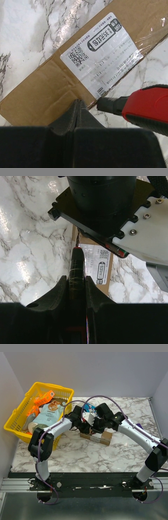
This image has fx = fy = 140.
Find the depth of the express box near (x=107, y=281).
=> 27.2 cm
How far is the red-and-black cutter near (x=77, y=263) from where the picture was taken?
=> 15.6 cm
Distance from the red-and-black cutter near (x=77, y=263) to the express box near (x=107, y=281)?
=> 13.4 cm
